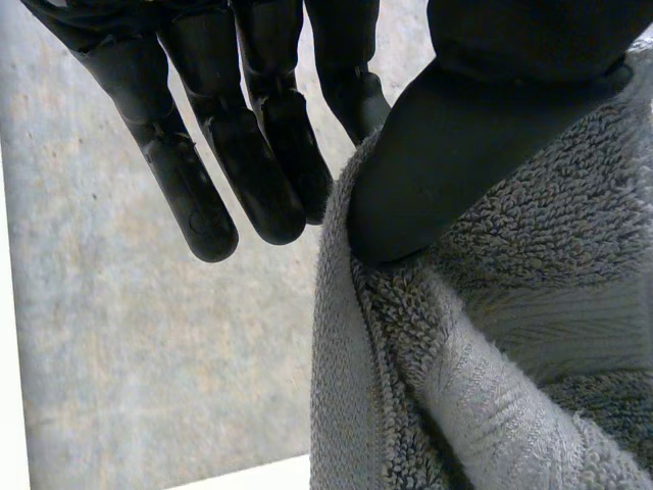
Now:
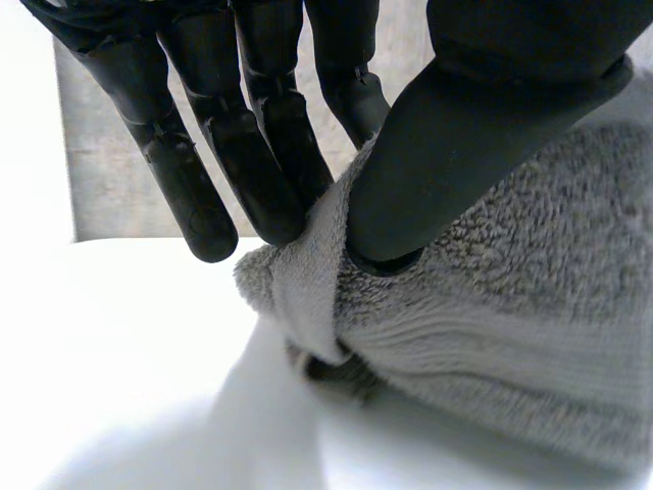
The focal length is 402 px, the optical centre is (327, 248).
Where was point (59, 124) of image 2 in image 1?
[19, 401]
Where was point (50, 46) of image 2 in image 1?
[13, 328]
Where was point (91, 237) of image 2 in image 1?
out of view
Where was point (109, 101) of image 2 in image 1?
[72, 365]
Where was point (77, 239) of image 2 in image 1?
out of view
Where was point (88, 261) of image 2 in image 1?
out of view
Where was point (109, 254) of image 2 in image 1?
out of view
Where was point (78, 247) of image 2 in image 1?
out of view
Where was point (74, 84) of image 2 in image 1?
[37, 356]
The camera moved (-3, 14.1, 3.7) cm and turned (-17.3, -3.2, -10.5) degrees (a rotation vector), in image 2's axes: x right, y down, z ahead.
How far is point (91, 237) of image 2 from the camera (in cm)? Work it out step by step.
In image 1: out of view, so can't triangulate
Estimated depth ≈ 63.7 cm
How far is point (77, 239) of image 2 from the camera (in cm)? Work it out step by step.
In image 1: out of view, so can't triangulate
Estimated depth ≈ 63.4 cm
